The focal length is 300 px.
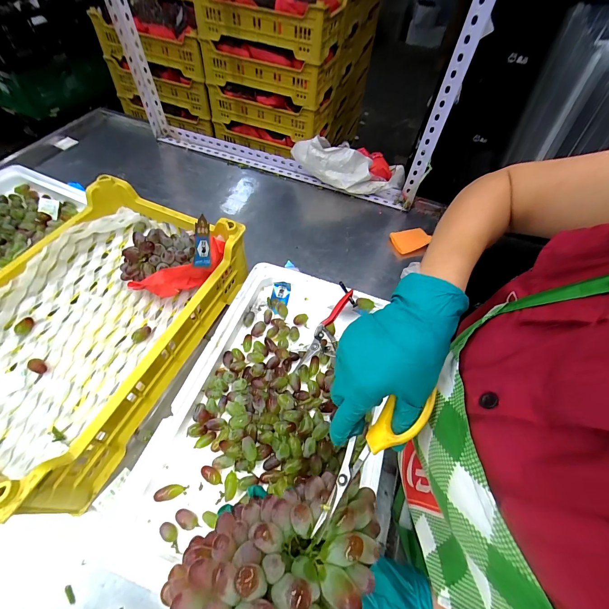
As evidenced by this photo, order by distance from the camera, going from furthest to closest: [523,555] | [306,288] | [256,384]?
[306,288] → [256,384] → [523,555]

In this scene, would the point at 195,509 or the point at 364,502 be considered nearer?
the point at 364,502

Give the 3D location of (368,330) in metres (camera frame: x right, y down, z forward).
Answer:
(0.051, 0.021, 0.238)

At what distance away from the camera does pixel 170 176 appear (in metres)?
0.87

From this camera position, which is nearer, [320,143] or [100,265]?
[100,265]

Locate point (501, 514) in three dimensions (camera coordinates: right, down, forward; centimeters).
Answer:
(10.9, 11.6, 16.5)

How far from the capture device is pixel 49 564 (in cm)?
37.1

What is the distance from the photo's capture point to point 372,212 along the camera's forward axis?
0.81 metres

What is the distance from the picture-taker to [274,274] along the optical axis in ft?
1.91

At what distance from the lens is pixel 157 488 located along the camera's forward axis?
39.7 cm

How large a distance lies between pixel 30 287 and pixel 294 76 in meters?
1.27

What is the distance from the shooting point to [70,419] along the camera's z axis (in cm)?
41.3

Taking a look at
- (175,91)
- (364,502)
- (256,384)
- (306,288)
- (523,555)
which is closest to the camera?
(523,555)

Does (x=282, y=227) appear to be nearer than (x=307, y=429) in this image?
No

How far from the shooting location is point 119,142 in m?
1.00

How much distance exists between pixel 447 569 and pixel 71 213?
2.981 ft

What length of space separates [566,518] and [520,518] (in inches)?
0.80

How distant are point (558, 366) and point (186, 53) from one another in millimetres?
1976

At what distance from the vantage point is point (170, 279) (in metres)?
0.47

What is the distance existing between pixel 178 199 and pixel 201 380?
0.55 meters

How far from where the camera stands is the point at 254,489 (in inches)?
11.01

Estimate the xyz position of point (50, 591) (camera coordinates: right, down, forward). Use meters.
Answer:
(-0.304, 0.343, 0.357)

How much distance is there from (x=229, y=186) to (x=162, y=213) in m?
0.30
